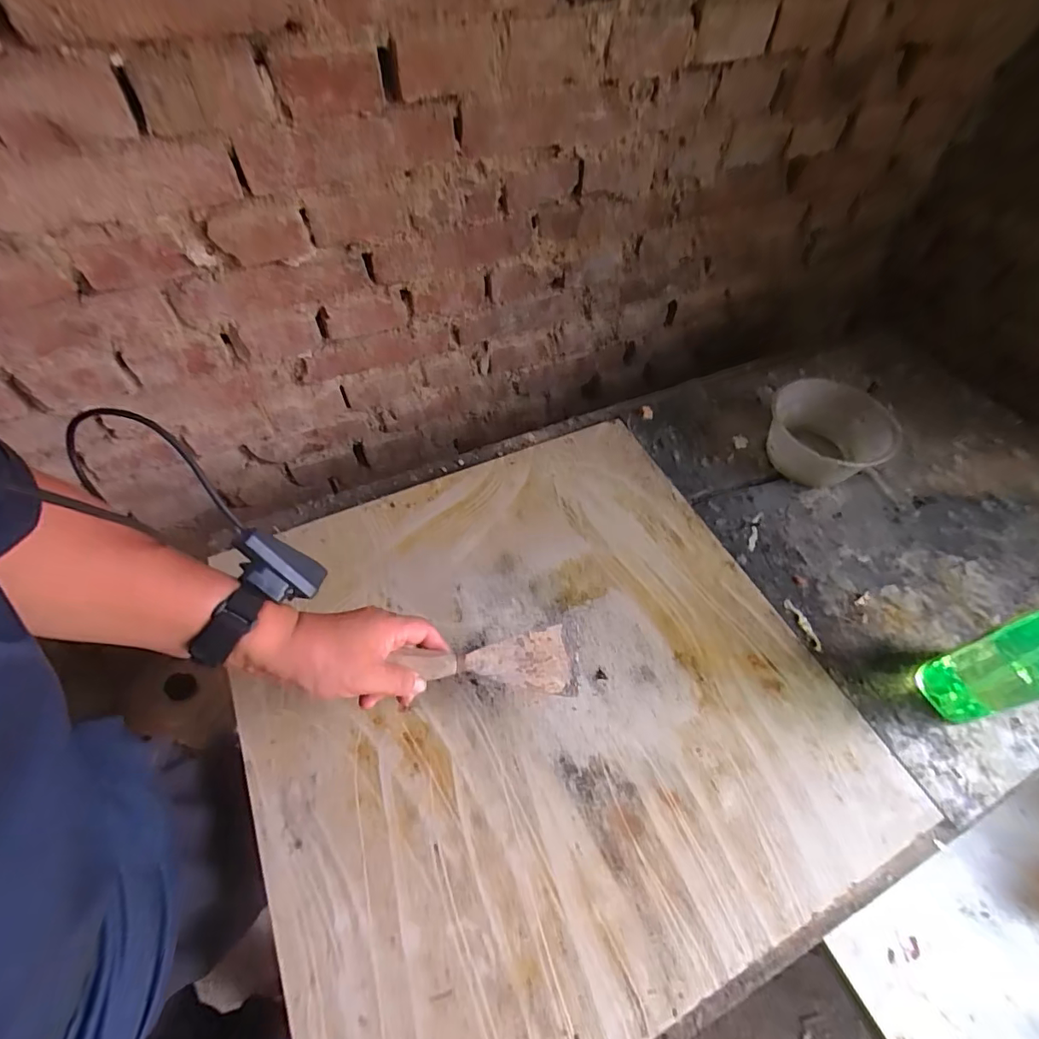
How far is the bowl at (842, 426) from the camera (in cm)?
72.2
